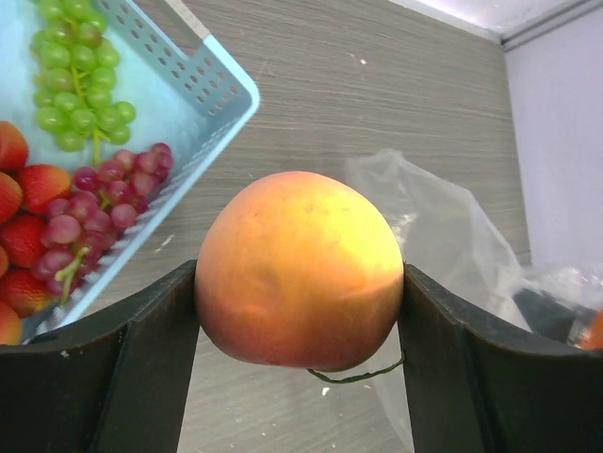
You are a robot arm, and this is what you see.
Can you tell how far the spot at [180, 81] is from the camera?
~13.2 in
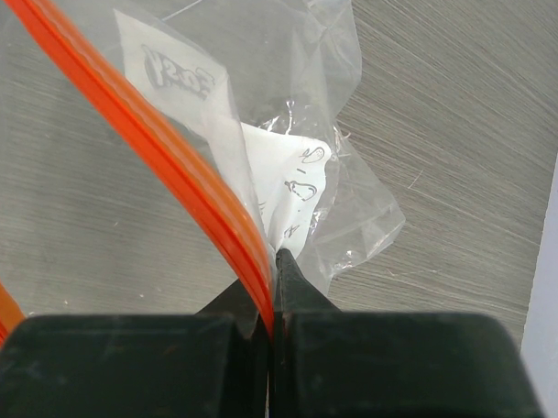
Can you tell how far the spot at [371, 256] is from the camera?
~12.9 in
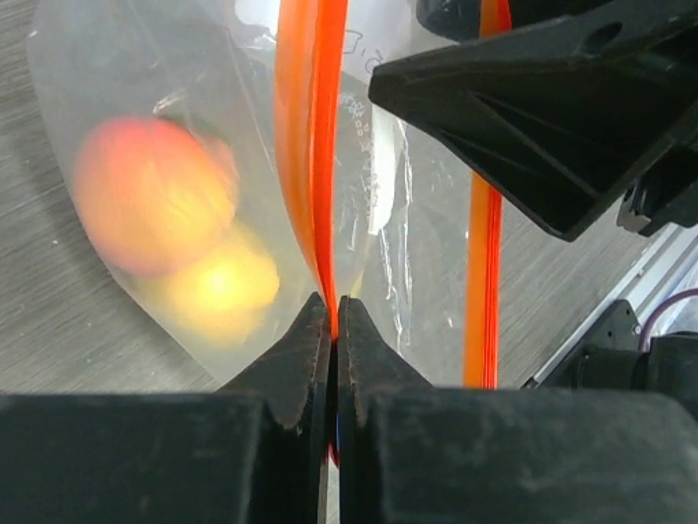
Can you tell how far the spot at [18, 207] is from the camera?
~12.1 in
